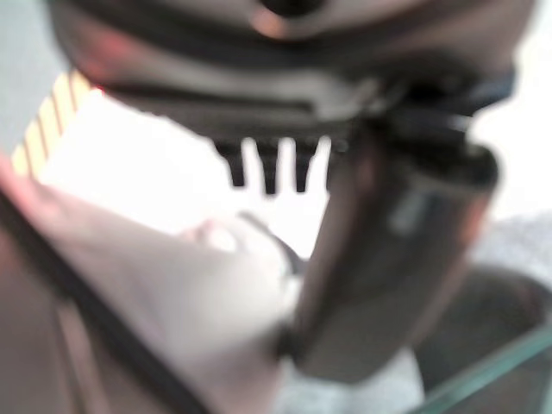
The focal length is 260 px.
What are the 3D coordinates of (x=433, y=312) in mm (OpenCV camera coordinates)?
(32, 21, 57)

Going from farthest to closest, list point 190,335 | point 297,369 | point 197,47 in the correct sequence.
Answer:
point 297,369 → point 190,335 → point 197,47

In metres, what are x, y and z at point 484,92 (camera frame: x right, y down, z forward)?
(0.033, -0.021, 0.044)

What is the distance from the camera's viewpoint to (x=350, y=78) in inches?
1.62

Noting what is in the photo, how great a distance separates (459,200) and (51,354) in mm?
71

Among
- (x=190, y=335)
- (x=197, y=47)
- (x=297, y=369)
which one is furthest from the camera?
(x=297, y=369)

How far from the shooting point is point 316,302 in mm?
63

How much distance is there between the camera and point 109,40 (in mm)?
37

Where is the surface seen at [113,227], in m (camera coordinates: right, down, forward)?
(-0.063, 0.004, 0.094)

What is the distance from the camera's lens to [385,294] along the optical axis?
0.176ft

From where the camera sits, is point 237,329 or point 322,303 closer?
point 322,303

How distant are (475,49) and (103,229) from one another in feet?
0.35

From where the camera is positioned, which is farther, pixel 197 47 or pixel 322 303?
pixel 322 303

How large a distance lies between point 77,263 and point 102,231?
40mm

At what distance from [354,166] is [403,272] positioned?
0.87 inches

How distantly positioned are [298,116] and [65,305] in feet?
0.18

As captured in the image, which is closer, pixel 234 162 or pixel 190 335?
pixel 190 335

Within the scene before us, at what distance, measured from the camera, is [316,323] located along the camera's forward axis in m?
0.07

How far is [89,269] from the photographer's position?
0.05m

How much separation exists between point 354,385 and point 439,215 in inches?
2.58

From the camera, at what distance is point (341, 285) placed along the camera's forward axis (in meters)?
0.06

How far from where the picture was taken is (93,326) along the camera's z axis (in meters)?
0.05

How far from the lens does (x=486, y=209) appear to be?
0.04 metres
